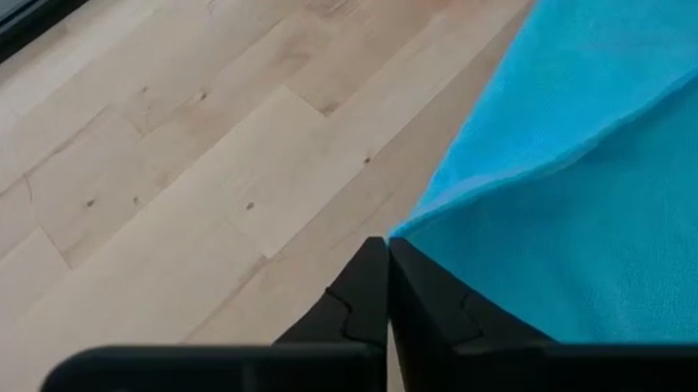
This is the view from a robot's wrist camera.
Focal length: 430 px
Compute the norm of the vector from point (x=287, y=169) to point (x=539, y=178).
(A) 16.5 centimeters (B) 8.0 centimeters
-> A
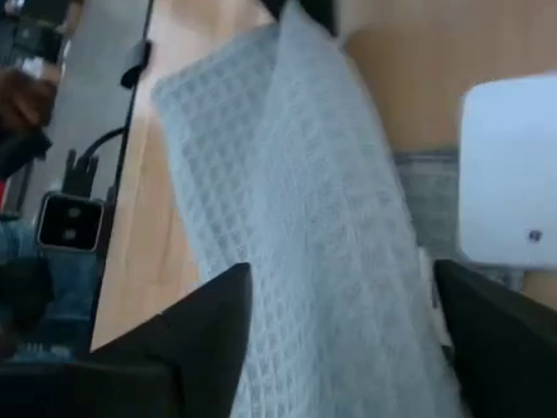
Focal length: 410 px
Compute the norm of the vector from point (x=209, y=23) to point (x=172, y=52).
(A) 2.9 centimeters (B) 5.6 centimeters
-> B
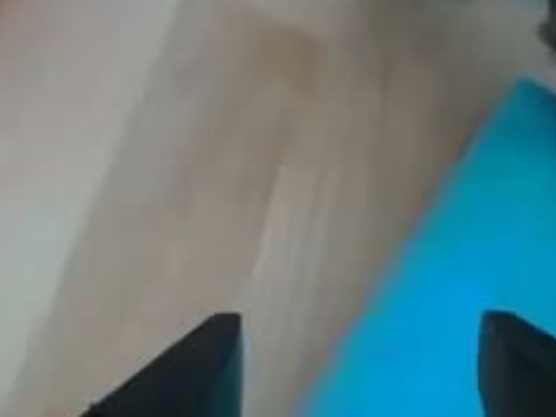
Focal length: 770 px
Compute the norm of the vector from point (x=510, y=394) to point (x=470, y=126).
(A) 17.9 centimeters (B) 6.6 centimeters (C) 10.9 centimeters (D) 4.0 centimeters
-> A
